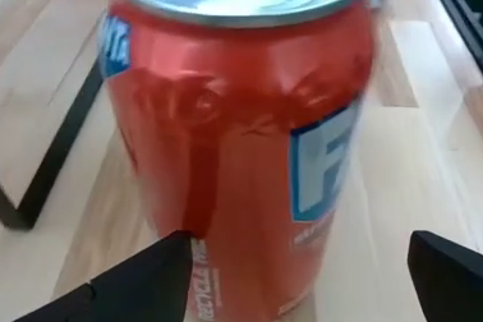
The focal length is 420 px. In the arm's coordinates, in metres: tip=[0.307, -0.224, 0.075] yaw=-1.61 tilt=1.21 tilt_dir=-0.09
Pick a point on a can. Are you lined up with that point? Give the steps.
Can: at (238, 33)
Where the gripper would land if lowered vertically: (300, 248)
Error right in the image: about -0.021 m
Error up in the image: about 0.005 m
Image right, in the arm's axes = (cos(yaw), sin(yaw)) = (cos(-1.61), sin(-1.61)) = (-0.039, -0.999)
Image up, in the arm's axes = (-sin(yaw), cos(yaw)) = (0.999, -0.039)
Move = error right * image right + error up * image up = -0.021 * (-0.039, -0.999) + 0.005 * (0.999, -0.039) = (0.006, 0.021) m
Goal = tip + move = (0.307, -0.224) + (0.006, 0.021) = (0.313, -0.203) m
Distance to move = sqrt(0.006^2 + 0.021^2) = 0.022 m
Lined up (within 0.02 m)? 0.022 >= 0.02, so no
